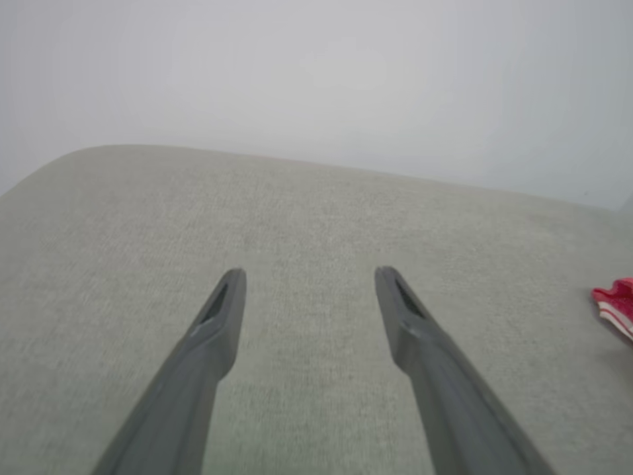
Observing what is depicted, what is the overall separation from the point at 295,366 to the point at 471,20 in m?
0.537

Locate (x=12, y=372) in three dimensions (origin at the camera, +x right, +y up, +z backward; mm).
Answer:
(-163, -73, -167)

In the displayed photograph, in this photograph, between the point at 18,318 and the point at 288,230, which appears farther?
the point at 288,230

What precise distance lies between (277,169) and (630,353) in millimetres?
352

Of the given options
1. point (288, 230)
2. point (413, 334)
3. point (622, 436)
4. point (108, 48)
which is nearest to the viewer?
point (413, 334)

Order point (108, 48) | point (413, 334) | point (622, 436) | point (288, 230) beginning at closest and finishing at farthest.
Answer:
point (413, 334) < point (622, 436) < point (288, 230) < point (108, 48)

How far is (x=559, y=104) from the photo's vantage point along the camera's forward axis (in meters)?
0.552

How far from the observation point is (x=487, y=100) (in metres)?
0.544

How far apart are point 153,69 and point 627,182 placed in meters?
0.929

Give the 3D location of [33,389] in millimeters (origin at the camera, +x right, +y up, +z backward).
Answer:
(-147, -79, -162)

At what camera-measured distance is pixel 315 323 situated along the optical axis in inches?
8.34

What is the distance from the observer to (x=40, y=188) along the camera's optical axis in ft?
1.022

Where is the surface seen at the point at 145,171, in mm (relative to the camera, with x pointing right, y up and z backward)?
(-188, 72, -349)

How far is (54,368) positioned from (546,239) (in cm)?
40.9

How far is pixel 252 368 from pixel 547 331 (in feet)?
0.681

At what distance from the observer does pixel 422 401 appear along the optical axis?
0.073m

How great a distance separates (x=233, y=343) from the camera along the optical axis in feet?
0.280

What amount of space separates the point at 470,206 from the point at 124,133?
1.852ft

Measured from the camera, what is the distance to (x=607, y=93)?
21.32 inches

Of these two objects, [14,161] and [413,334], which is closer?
[413,334]

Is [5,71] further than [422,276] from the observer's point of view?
Yes

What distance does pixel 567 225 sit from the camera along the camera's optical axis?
354mm

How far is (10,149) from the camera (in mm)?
557
